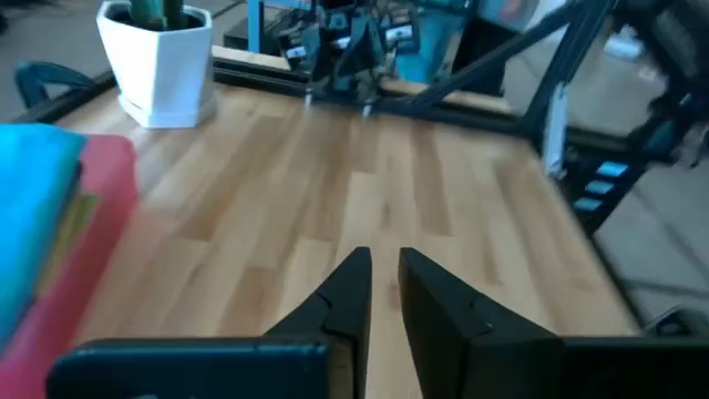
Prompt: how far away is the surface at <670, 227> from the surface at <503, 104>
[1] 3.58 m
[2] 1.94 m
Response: [2] 1.94 m

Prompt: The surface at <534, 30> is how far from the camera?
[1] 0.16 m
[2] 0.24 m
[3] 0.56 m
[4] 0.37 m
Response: [3] 0.56 m

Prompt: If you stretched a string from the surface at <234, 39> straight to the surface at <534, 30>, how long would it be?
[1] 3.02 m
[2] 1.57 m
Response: [2] 1.57 m

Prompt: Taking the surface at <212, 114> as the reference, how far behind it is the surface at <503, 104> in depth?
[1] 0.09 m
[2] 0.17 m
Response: [2] 0.17 m

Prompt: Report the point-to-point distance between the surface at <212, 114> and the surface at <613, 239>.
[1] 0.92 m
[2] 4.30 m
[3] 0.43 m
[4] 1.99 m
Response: [4] 1.99 m

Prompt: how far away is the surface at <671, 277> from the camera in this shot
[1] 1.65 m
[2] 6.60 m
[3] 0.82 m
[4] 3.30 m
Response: [1] 1.65 m

